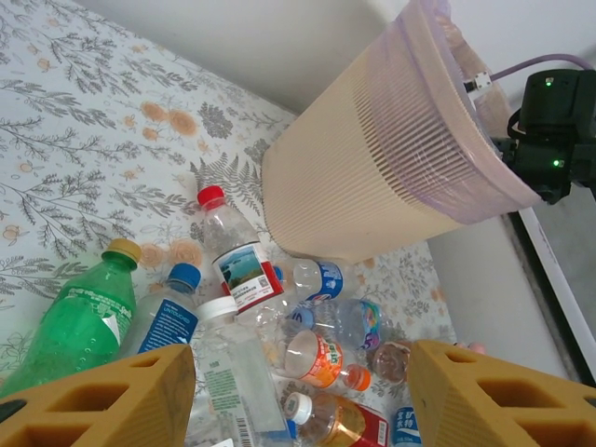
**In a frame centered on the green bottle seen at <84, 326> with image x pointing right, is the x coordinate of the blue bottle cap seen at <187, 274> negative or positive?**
positive

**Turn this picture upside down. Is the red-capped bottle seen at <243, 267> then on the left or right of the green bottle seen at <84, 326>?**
left

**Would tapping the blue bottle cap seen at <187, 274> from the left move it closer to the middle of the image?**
yes

